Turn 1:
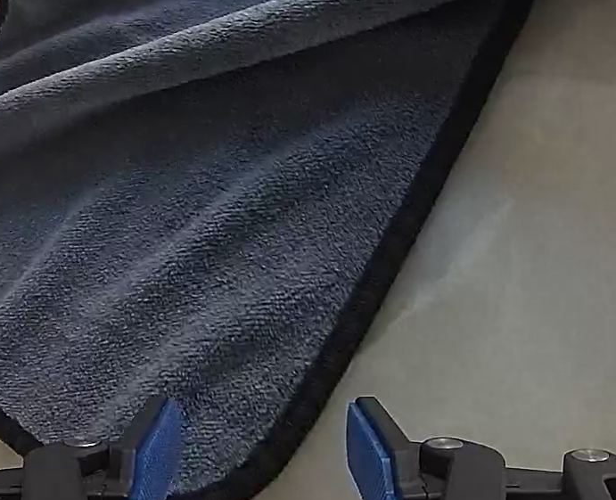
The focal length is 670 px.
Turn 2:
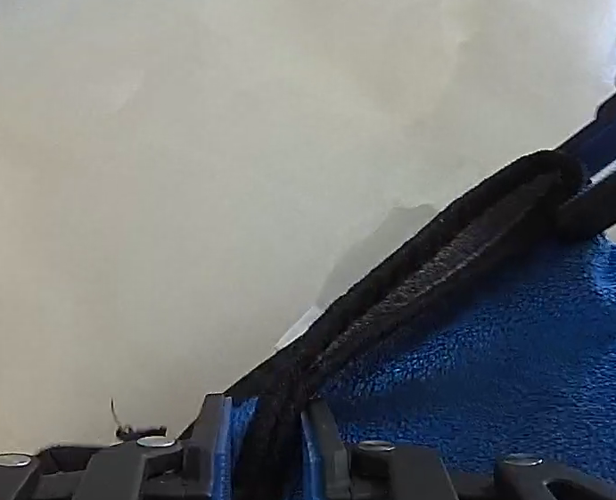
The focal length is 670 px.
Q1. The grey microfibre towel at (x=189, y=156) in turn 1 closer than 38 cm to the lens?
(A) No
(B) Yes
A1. B

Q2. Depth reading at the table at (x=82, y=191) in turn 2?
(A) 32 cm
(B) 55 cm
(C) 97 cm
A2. A

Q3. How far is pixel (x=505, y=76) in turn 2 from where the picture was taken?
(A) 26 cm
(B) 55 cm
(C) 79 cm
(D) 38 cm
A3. D

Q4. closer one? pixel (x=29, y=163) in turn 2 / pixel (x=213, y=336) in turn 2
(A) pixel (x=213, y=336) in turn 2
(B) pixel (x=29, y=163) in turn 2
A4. A

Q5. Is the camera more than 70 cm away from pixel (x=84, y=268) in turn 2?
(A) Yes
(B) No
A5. B

